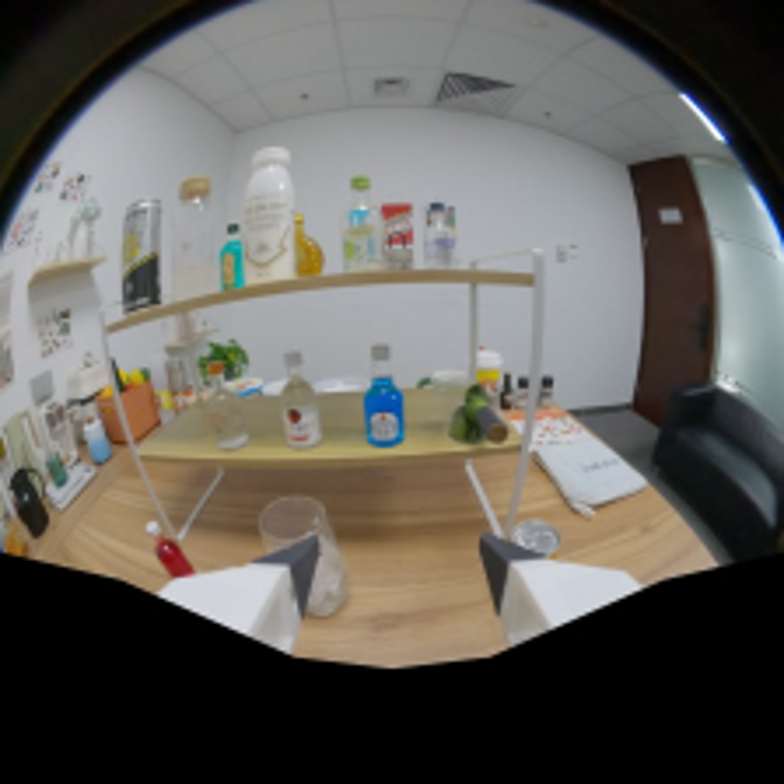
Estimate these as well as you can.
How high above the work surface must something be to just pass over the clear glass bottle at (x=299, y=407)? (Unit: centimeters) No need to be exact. about 25 cm
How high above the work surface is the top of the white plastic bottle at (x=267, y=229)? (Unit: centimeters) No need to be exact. about 46 cm
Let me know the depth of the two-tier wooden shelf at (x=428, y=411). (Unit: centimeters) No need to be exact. about 39 cm
